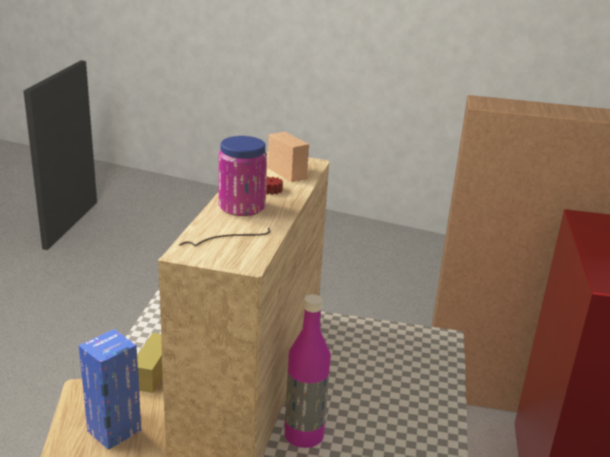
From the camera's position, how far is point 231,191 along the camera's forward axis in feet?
4.234

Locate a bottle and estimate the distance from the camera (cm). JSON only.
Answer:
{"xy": [307, 380], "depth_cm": 130.7}

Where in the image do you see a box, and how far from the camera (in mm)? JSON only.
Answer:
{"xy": [288, 156], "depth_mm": 1449}

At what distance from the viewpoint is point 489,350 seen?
254.1 cm

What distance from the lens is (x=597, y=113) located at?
7.251 feet

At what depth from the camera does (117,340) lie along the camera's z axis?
1.316 meters

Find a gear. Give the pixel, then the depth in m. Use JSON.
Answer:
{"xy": [274, 185], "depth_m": 1.400}

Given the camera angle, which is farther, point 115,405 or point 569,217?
point 569,217

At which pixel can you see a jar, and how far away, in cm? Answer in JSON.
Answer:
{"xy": [242, 175], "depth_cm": 127.4}

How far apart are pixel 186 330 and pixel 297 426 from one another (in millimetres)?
306

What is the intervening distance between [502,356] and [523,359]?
0.071 metres

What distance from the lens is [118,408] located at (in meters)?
1.327

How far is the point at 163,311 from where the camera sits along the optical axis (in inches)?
47.22

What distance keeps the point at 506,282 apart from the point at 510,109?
0.574m

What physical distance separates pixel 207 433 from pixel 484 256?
135.6cm

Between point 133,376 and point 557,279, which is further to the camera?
point 557,279

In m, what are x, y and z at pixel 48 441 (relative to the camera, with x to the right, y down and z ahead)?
(-0.468, 0.389, 1.357)

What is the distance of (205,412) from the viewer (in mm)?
1271

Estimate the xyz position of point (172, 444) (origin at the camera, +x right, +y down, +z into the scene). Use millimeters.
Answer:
(-235, 384, 1322)

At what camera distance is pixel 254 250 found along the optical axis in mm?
1203

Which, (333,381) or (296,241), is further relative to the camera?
(333,381)
